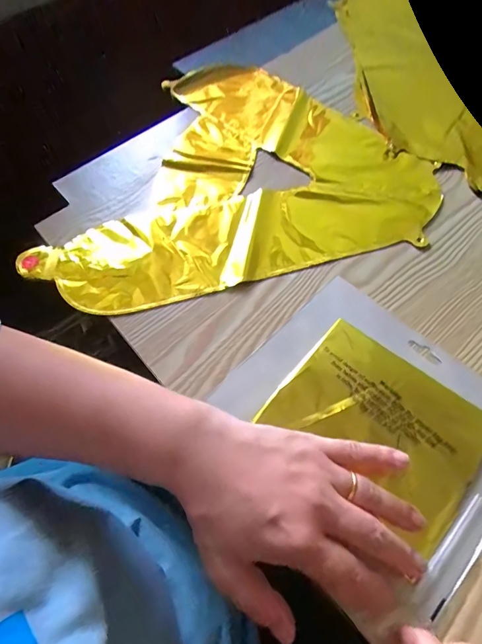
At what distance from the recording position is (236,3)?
23.39 inches

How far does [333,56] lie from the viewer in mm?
533

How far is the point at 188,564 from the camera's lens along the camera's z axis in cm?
33.6

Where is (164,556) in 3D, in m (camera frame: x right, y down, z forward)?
(-0.065, 0.200, 0.330)

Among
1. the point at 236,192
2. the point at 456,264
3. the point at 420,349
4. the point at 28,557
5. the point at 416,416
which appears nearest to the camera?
the point at 28,557

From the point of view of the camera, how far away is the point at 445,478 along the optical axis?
26.3cm

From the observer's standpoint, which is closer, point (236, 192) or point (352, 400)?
point (352, 400)

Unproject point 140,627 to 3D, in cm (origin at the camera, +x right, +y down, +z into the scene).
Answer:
(-7.5, 22.7, 28.7)

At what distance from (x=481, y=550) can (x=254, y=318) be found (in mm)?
222

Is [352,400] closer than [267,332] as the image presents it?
Yes

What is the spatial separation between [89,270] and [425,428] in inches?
12.26

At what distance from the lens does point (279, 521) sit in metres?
0.21

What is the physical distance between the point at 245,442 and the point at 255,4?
2.306ft

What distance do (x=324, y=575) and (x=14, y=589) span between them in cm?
15.0

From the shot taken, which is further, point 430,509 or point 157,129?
point 157,129

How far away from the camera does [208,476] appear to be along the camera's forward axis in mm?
218

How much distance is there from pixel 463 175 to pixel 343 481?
35.3 cm

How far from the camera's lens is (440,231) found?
0.38m

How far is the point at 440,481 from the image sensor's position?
262mm

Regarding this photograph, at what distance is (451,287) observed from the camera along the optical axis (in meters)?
0.34

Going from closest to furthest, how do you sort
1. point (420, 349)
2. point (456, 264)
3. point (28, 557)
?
point (28, 557), point (420, 349), point (456, 264)

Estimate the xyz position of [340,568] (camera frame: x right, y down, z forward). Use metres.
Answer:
(0.053, 0.130, 0.204)

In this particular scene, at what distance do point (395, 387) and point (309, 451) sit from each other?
0.10 m
